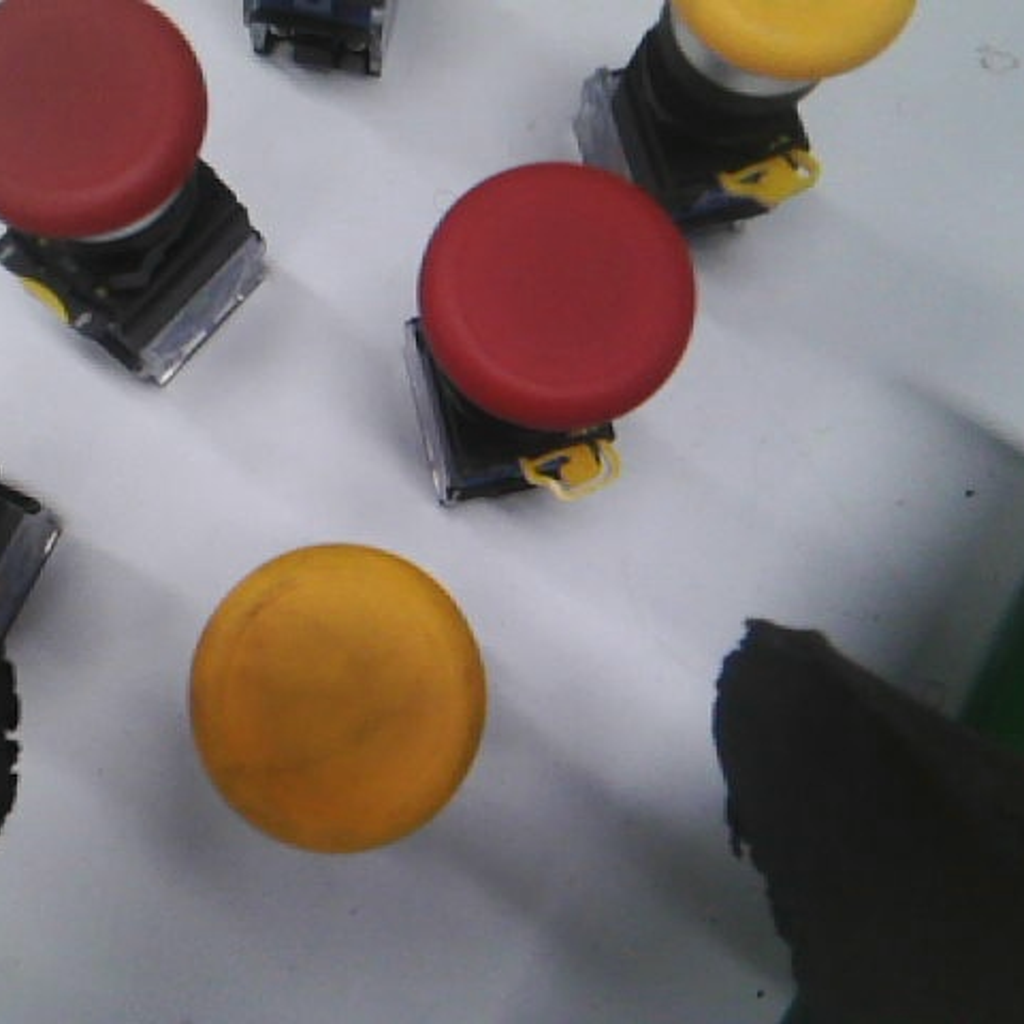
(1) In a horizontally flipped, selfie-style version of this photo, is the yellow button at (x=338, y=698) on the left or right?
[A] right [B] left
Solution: A
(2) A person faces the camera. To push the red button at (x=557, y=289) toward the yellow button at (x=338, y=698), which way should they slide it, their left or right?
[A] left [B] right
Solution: B
